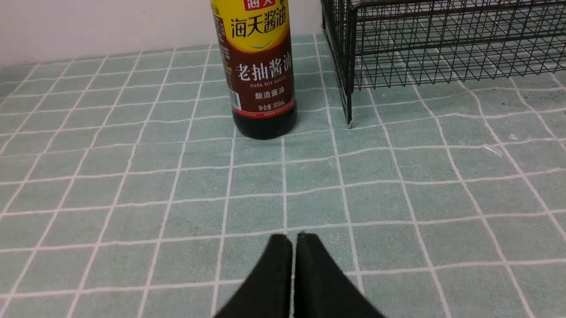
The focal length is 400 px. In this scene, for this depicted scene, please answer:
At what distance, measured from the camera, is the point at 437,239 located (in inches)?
10.66

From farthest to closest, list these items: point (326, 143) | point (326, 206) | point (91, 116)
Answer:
point (91, 116)
point (326, 143)
point (326, 206)

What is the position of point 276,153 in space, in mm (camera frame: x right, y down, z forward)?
(-8, -10, 355)

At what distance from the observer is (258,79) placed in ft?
1.080

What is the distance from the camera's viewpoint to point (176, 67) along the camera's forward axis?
499 millimetres

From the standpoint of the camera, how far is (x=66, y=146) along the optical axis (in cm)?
38.4

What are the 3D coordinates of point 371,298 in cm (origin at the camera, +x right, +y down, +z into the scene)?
(5.2, 8.1, 24.1)

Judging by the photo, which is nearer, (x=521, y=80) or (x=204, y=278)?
(x=204, y=278)

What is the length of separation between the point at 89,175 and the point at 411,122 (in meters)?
0.294

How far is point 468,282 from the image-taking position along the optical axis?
0.245 meters

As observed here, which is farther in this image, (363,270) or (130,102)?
(130,102)

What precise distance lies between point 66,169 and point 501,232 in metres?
0.353

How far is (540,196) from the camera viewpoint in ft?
0.961

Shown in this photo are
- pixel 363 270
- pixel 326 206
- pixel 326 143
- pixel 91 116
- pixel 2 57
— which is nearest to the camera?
pixel 363 270

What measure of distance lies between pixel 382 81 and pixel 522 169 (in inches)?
6.73

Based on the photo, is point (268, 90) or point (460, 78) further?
point (460, 78)

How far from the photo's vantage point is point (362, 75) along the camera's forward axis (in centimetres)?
44.5

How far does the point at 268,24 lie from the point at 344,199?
0.474 ft

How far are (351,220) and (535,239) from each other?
0.120 meters

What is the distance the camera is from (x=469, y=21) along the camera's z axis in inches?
20.66

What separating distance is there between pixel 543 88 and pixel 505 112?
0.065 m

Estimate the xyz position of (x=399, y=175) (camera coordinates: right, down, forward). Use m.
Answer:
(0.092, 0.009, 0.321)

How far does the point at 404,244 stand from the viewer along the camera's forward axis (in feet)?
0.884
